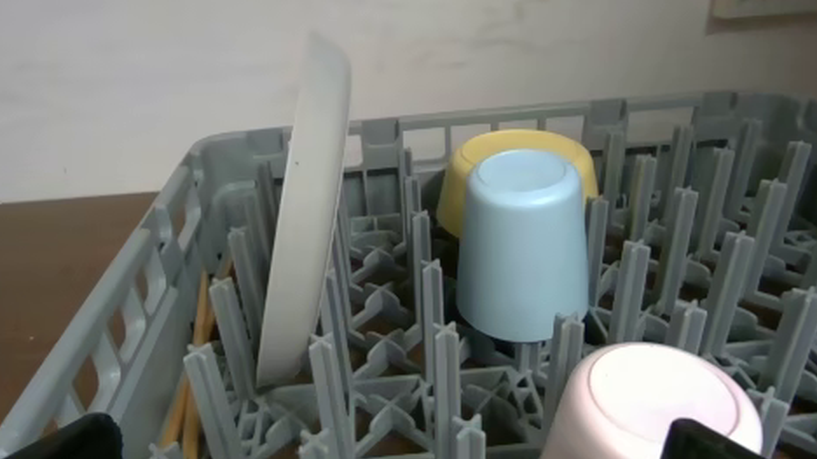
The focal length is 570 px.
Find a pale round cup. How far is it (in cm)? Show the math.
Pixel: (522, 246)
Edge pixels: (521, 150), (521, 341)
Size in the image = 341 - 150 = 191 px
Physical size: about 10.2 cm
Distance = focal length * physical size / size in the image = 570 * 10.2 / 191 = 30.4 cm
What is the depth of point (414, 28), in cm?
56.0
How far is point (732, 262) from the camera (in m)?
0.302
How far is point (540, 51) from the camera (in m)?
0.574
